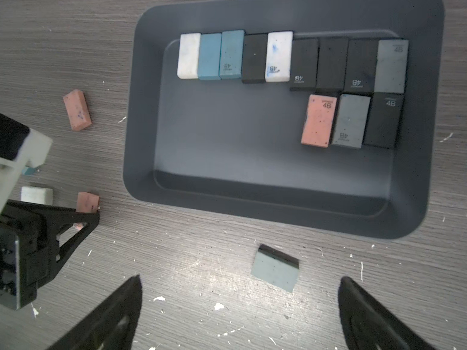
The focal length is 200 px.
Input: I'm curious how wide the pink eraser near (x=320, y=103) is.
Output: 2.5 cm.
